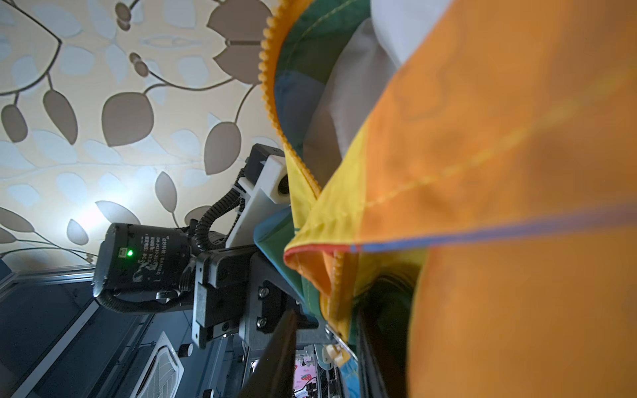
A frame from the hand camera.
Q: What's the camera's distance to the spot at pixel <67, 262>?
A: about 66.2 cm
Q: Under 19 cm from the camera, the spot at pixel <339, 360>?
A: yes
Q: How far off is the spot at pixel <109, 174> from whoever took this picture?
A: about 56.6 cm
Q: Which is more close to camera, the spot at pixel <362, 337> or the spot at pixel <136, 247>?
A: the spot at pixel <362, 337>
